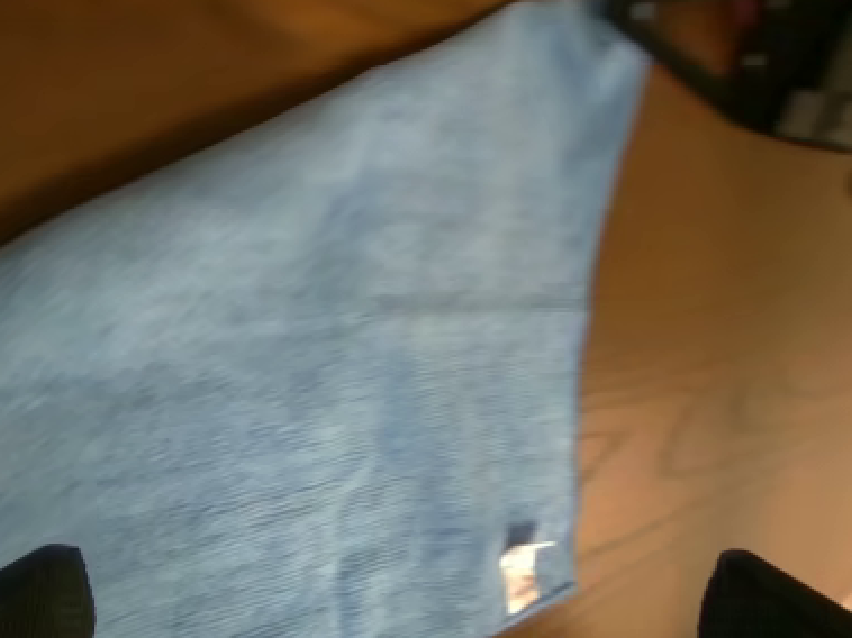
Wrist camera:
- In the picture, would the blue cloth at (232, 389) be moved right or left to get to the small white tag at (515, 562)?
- right
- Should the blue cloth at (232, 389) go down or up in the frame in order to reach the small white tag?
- down
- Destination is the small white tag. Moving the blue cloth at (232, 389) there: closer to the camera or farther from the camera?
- farther
